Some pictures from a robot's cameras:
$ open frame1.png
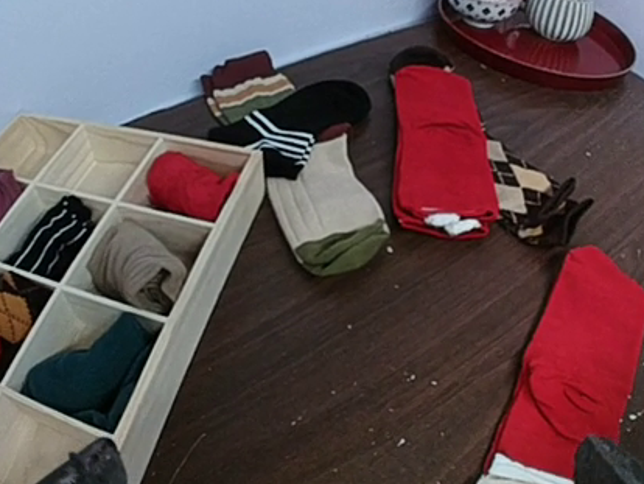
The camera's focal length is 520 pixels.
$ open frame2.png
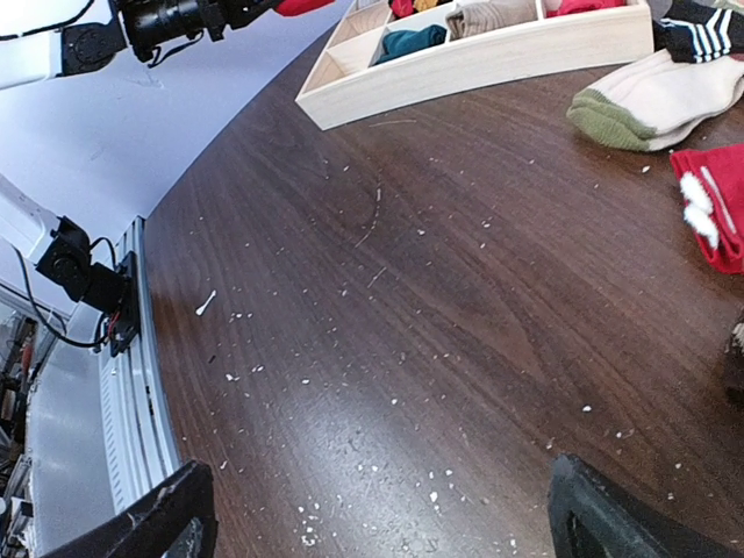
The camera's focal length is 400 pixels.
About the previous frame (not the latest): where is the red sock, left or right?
Right
